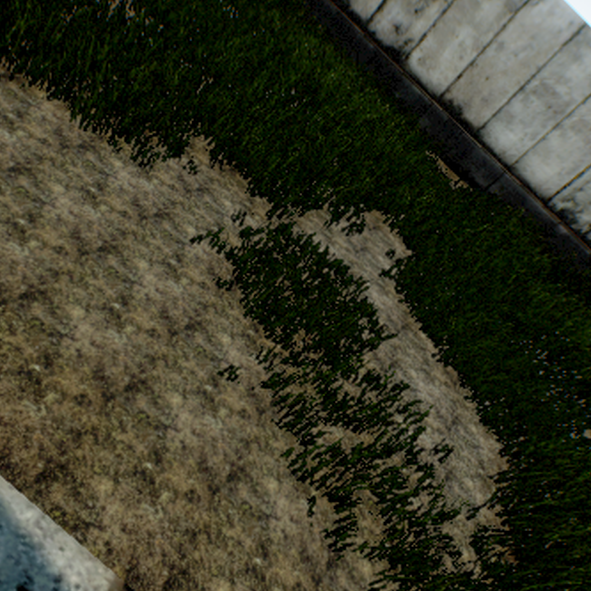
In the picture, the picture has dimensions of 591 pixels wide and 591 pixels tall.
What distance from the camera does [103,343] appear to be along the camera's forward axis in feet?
13.5

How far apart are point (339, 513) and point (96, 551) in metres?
2.17

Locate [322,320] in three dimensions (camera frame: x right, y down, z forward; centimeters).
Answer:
(25, 28, 607)

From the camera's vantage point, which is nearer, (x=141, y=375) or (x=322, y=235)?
(x=141, y=375)

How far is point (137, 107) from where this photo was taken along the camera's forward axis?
255 inches

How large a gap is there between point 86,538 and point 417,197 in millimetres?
8534

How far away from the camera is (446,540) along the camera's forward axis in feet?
17.2

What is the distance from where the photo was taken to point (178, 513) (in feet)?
11.7

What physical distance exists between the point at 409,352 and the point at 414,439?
1.56 meters

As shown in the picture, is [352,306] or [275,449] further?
[352,306]

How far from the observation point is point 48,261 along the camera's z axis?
4290 mm

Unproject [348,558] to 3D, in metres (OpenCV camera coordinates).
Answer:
(0.41, 2.05, 4.30)

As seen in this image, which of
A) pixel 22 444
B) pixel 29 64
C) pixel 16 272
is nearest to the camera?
pixel 22 444

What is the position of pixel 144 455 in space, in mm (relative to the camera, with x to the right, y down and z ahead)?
(-1033, 1092, 3685)

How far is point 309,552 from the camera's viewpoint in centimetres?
407

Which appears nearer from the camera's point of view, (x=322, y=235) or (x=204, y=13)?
(x=322, y=235)

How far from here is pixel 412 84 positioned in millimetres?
14909

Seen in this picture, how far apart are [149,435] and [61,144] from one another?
315 centimetres

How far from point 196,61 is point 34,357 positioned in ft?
20.9

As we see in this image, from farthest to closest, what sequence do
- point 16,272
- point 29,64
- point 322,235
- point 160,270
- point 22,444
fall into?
1. point 322,235
2. point 29,64
3. point 160,270
4. point 16,272
5. point 22,444

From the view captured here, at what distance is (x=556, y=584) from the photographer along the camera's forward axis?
5.49 metres

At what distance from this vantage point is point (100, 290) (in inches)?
175

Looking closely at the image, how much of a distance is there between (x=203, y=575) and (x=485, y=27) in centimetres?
1400
